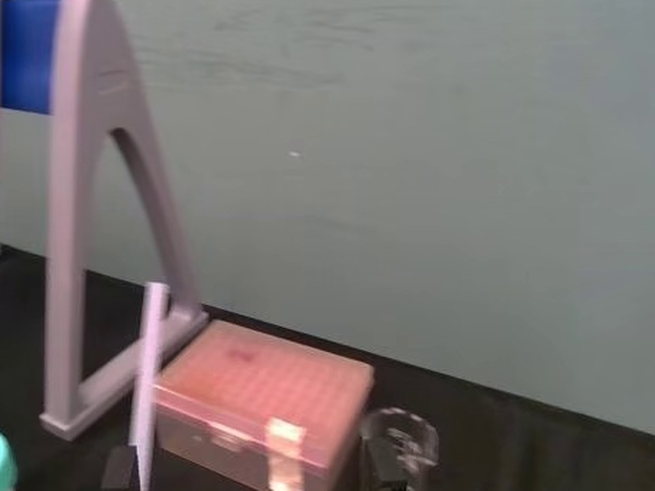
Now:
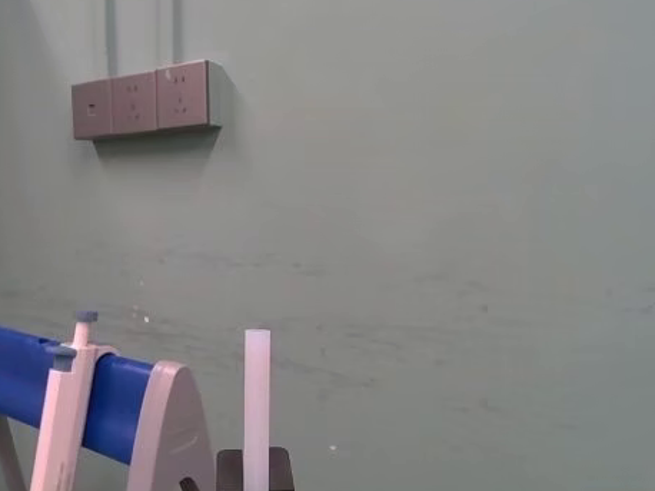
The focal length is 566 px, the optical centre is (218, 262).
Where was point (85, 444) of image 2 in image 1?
[4, 104]
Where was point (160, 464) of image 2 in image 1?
[84, 105]
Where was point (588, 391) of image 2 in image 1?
[566, 61]
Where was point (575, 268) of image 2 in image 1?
out of view
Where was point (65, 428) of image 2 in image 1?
out of view
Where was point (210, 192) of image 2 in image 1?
out of view
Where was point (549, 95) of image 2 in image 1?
out of view
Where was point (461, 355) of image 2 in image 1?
[433, 35]
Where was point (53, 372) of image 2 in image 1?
out of view
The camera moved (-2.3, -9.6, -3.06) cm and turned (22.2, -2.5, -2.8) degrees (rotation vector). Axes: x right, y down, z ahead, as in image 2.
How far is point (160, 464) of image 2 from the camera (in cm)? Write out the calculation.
Match in image 1: (84, 105)
Lens distortion: small
Corrected for the turn = (84, 105) rotated by (-22.2, 2.5, 2.8) degrees = (116, 323)
Shift in y = 323 - 464 = -141 px
Pixels from centre = 323 - 262 = 61 px
Depth = (focal length * move down - pixels from centre * move ahead) / shift = (566 * (-9.6) - 61 * (-3.06)) / (-141) = (-5433.6 - (-186.66)) / (-141) = -5246.94 / (-141) = 37.2 cm
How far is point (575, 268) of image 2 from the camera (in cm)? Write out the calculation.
Match in image 1: out of view, so can't triangulate
Depth by eye: about 57.4 cm
